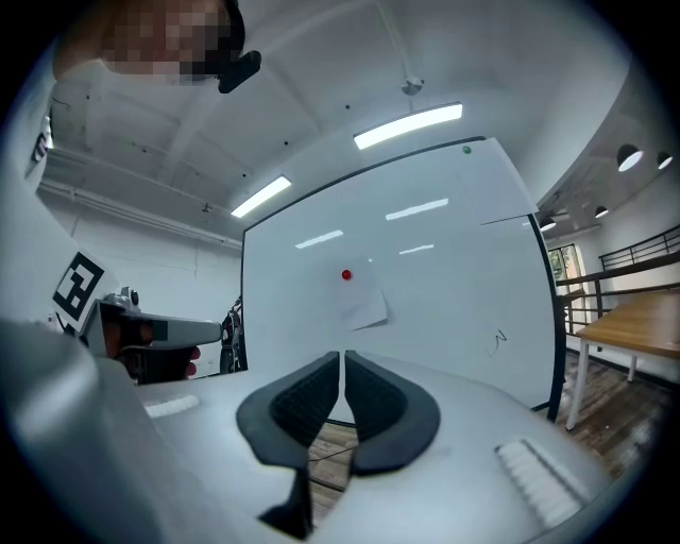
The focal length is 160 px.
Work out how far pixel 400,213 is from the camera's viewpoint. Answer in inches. 17.8 inches
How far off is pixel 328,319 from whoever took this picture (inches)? 19.6 inches
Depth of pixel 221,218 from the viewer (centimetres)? 277.8 centimetres
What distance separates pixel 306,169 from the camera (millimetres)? 2435 millimetres
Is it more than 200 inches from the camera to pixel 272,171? no
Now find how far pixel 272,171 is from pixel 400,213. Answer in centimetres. 288.0 centimetres
